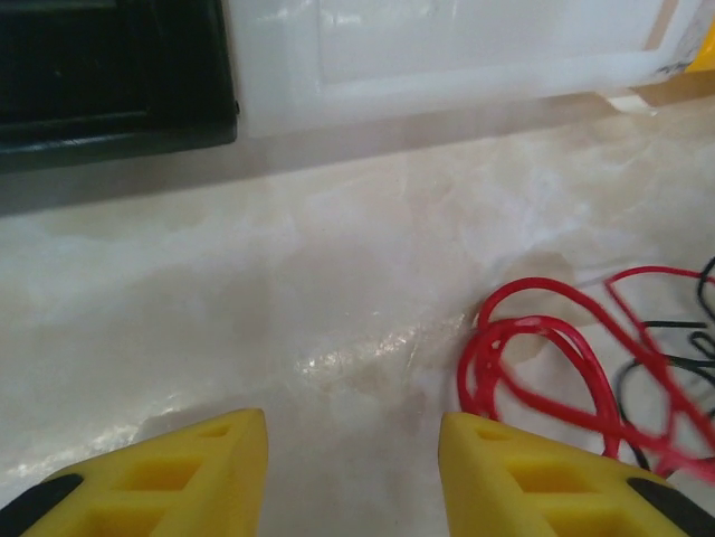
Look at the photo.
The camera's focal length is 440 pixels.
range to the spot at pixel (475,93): 100mm.
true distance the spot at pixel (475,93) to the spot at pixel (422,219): 36mm.
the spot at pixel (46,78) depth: 71mm.
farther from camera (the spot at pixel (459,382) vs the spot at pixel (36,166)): The spot at pixel (459,382).
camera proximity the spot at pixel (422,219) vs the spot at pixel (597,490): The spot at pixel (597,490).
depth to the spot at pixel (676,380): 132mm.
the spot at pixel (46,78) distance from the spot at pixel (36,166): 17mm.
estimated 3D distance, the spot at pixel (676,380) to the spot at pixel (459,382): 72mm.
